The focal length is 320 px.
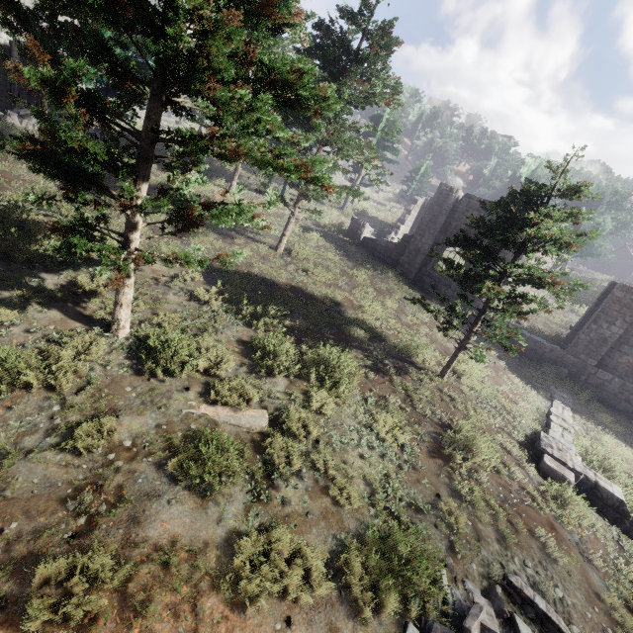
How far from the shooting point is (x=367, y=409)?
9000mm

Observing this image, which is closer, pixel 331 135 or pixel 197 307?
pixel 197 307

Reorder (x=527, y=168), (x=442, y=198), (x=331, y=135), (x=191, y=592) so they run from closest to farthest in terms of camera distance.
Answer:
(x=191, y=592), (x=331, y=135), (x=442, y=198), (x=527, y=168)

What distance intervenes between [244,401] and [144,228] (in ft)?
31.6

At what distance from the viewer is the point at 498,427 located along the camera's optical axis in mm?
11078

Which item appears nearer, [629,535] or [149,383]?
[149,383]

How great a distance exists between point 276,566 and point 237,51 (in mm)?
9314

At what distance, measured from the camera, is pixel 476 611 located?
17.8 ft

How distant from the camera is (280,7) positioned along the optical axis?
190 inches

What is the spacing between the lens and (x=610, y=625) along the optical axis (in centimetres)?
647

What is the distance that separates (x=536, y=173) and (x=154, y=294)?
5814 centimetres

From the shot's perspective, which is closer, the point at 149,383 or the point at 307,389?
the point at 149,383

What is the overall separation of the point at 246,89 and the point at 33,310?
23.7ft

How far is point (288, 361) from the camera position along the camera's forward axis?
8711 mm

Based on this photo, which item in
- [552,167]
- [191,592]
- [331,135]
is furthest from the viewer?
[331,135]

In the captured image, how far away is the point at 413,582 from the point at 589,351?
17500 millimetres

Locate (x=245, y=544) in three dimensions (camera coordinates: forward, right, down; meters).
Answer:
(4.87, -1.09, 3.51)

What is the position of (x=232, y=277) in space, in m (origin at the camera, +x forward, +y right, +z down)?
(12.00, -3.17, -1.48)

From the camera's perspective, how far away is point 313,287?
14727 millimetres

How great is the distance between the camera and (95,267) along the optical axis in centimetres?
964

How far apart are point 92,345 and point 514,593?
10.2 metres

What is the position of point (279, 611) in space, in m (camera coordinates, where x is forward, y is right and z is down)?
(4.53, -0.53, 4.23)

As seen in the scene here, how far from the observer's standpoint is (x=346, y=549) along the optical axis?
5762 millimetres
